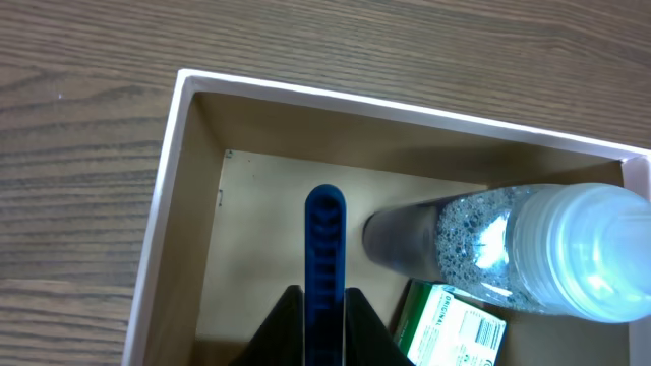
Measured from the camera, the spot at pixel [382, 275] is 20.9 cm away.
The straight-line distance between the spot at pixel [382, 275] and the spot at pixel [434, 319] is 4.0 cm.
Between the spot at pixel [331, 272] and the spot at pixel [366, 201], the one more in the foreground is the spot at pixel [331, 272].
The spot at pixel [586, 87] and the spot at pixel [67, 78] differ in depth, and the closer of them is the spot at pixel [67, 78].
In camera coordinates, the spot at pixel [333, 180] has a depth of 21.2 cm.
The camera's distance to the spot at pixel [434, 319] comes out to 18.4 cm.
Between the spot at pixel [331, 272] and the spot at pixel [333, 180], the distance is 12.6 cm.
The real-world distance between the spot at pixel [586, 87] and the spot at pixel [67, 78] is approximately 36.6 cm.
